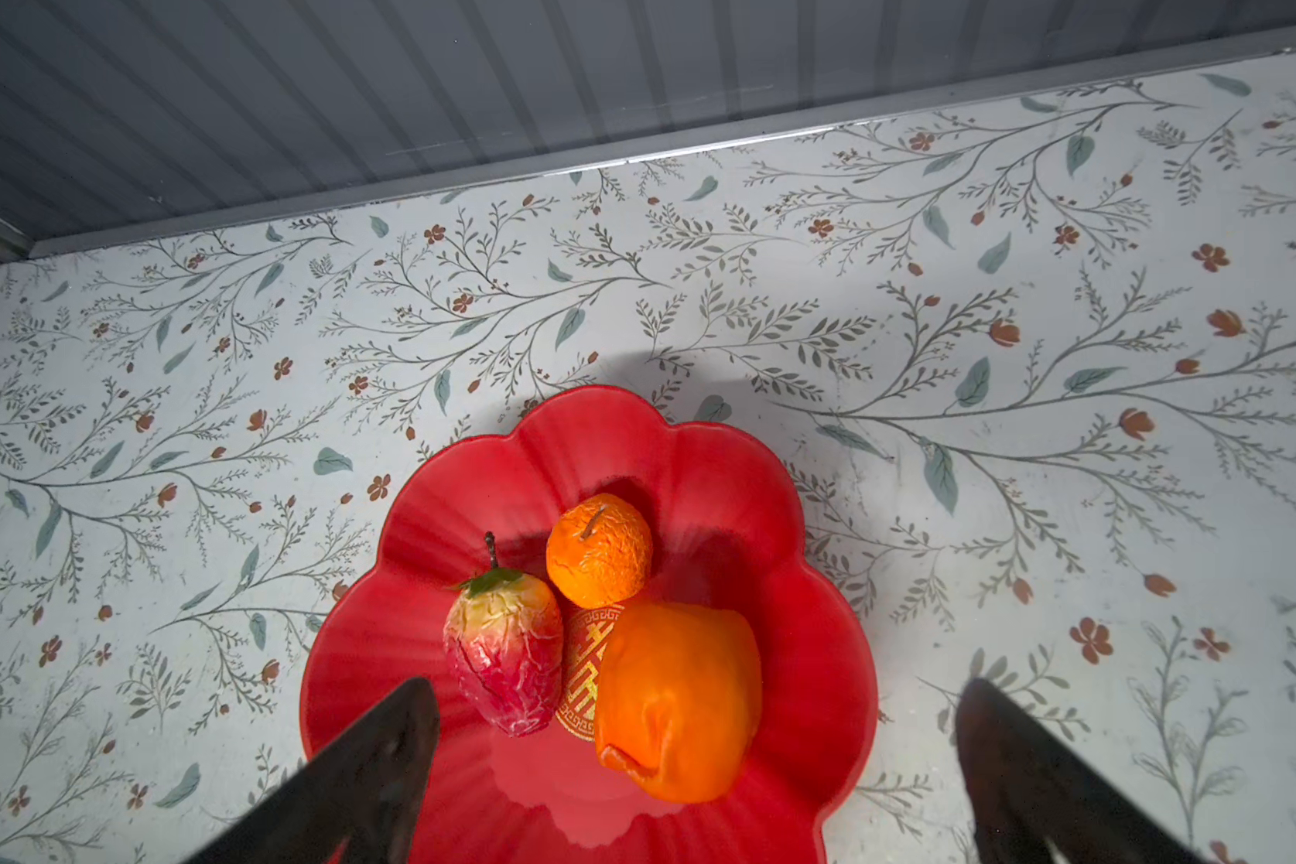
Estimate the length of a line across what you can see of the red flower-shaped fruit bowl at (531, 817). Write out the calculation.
True size ≈ 25.3 cm
Opposite edges: (317, 636), (864, 636)
Apparent size = 864 - 317 = 547 px
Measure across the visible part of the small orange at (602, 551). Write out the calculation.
True size ≈ 5.1 cm
Opposite edges: (552, 582), (647, 525)
Apparent size = √((647 - 552)² + (582 - 525)²) = 111 px
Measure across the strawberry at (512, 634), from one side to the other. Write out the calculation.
True size ≈ 5.3 cm
Opposite edges: (443, 634), (562, 634)
Apparent size = 562 - 443 = 119 px
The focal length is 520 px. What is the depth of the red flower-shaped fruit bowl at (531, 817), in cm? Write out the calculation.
Distance = focal length · true size / apparent size = 520 · 25.3 / 547 = 24.1 cm
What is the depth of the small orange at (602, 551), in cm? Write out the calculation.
Distance = focal length · true size / apparent size = 520 · 5.1 / 111 = 23.9 cm
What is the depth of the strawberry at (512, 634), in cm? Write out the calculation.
Distance = focal length · true size / apparent size = 520 · 5.3 / 119 = 23.2 cm
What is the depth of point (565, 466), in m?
0.284
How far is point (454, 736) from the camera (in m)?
0.258
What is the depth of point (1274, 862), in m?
0.196
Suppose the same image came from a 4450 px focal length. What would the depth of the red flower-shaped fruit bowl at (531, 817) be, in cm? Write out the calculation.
Distance = focal length · true size / apparent size = 4450 · 25.3 / 547 = 205.8 cm
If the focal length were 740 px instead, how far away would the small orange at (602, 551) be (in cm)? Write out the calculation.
Distance = focal length · true size / apparent size = 740 · 5.1 / 111 = 34.0 cm
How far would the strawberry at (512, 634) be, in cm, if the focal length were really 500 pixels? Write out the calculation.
Distance = focal length · true size / apparent size = 500 · 5.3 / 119 = 22.3 cm
